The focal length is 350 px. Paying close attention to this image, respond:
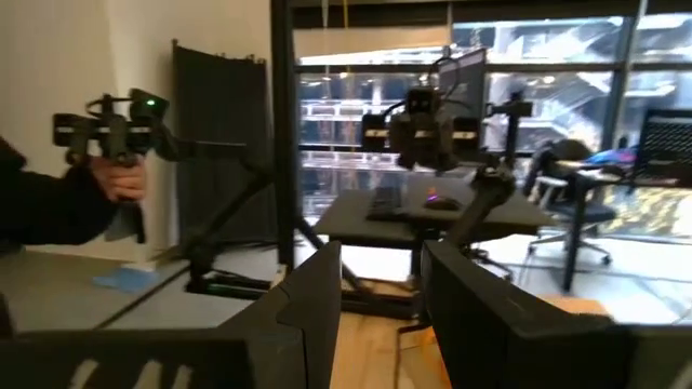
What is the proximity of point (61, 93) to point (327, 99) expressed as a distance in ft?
7.679

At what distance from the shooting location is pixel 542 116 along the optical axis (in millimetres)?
3681

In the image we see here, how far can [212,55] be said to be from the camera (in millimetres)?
3299

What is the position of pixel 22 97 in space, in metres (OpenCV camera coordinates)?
(-2.683, -0.794, 2.823)

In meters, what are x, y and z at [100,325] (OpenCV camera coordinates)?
(-1.633, 0.841, 2.244)

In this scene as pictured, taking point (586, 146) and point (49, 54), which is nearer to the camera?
point (49, 54)

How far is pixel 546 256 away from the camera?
3309 mm

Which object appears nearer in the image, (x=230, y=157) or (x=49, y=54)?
(x=230, y=157)

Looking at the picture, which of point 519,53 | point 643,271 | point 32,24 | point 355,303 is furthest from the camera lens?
point 519,53

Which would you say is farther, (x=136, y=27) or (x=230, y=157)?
(x=136, y=27)

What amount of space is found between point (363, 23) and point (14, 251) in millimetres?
4121

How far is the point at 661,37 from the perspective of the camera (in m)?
3.336

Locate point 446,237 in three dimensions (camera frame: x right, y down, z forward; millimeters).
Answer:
(218, 97, 820)

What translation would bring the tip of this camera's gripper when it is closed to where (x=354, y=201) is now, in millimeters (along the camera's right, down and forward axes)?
(-4, 8, 1469)

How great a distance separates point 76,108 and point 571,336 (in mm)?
3622

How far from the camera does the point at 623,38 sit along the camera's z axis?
3385 mm

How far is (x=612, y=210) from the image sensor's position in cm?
332.4

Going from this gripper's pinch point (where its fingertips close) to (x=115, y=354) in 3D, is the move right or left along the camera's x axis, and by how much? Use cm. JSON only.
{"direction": "left", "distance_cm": 3.4}

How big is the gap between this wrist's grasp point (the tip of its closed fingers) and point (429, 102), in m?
0.496

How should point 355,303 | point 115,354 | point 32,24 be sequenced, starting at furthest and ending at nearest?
point 32,24
point 355,303
point 115,354

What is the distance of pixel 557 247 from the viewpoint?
346.3 cm

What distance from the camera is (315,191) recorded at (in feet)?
13.699

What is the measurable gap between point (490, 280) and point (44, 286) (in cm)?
366.7

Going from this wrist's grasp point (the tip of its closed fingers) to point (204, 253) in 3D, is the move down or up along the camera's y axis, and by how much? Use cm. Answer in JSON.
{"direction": "down", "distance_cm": 13.0}

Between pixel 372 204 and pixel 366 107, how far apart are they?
259.0cm

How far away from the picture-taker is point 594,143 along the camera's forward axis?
12.025ft

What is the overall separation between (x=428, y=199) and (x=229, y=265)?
2.396 metres
